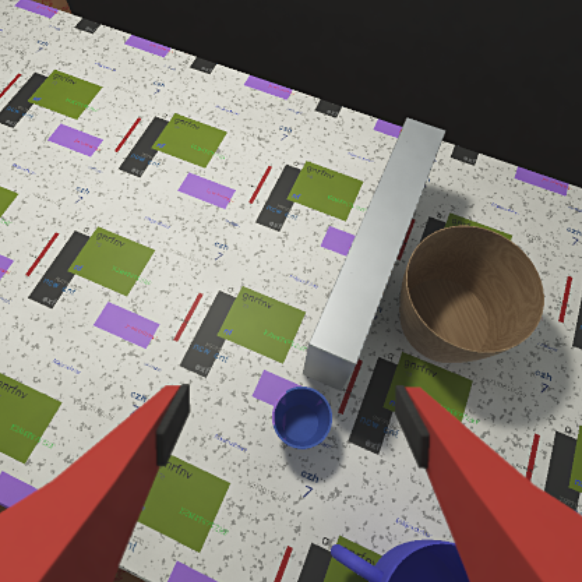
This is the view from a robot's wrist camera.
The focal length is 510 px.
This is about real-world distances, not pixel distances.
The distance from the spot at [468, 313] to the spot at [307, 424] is 196 mm.
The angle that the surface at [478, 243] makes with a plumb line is 6 degrees.
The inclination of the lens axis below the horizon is 68 degrees.
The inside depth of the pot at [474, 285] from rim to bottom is 87 mm.
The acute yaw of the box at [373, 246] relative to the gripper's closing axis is 67 degrees.
